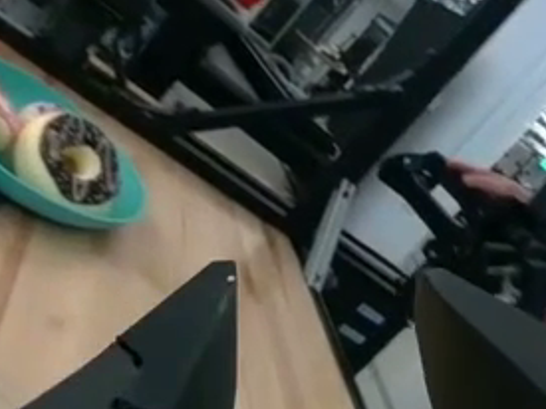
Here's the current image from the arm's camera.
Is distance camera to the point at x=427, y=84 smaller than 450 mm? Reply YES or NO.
NO
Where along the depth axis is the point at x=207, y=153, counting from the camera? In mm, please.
791 mm
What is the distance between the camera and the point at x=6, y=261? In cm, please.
39.0 cm
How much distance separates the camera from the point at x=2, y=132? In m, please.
0.454 m
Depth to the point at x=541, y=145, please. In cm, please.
393.6 cm
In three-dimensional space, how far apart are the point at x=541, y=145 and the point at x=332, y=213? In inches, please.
138.1 in
